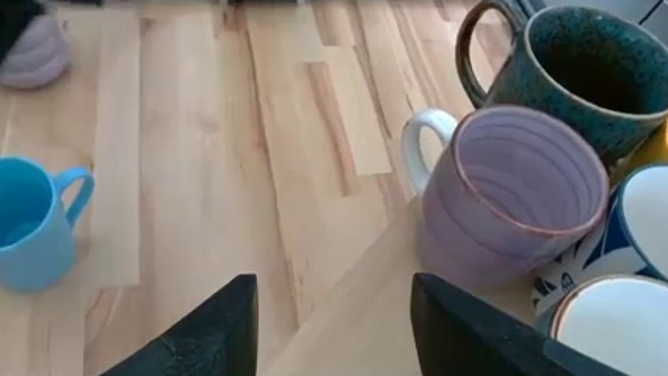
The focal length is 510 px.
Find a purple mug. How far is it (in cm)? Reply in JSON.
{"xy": [513, 188], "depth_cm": 32.5}
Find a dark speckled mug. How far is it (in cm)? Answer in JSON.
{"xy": [590, 69], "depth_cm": 35.4}
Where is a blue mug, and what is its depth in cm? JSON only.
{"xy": [2, 220], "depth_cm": 44.8}
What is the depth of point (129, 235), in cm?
48.9
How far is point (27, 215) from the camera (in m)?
0.458
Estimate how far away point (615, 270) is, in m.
0.258
